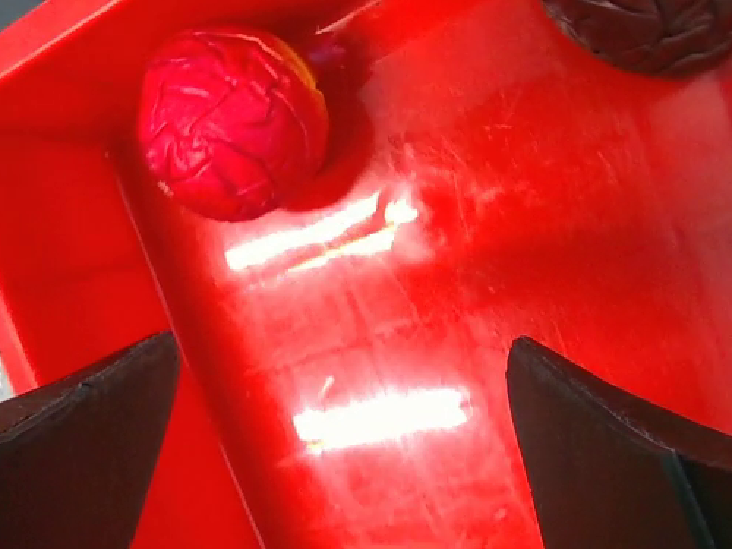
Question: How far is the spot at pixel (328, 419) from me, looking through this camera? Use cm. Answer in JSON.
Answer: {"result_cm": 24.9}

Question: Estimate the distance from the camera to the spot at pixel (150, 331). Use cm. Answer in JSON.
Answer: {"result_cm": 24.9}

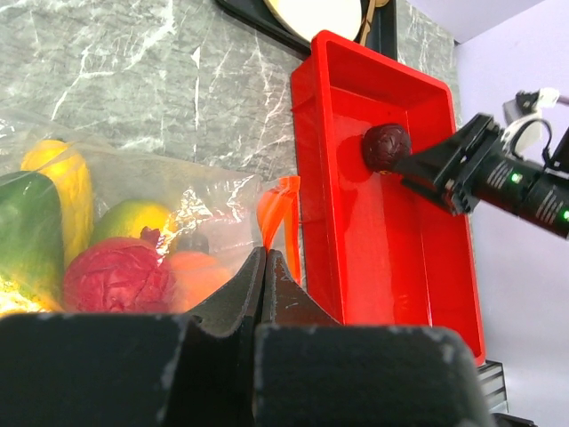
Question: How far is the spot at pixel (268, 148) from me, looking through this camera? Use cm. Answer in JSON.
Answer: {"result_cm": 42.4}

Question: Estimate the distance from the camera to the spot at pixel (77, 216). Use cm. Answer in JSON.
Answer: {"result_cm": 25.4}

